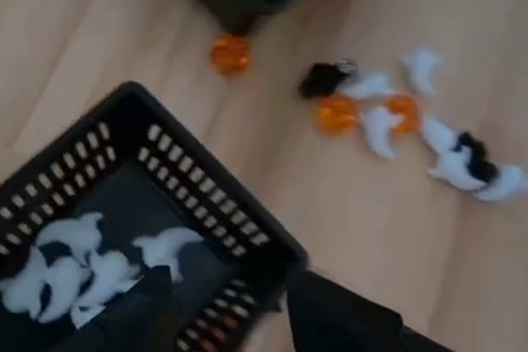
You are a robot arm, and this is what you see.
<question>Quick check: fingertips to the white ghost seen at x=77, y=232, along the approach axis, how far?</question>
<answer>10.1 cm</answer>
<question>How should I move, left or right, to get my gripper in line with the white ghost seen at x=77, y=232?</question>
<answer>left</answer>
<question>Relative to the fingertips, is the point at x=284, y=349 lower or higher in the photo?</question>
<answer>lower</answer>
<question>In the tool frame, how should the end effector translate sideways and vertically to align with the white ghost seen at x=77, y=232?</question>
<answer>left: 7.1 cm and down: 2.6 cm</answer>
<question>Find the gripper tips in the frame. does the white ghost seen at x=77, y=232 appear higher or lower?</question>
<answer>higher</answer>
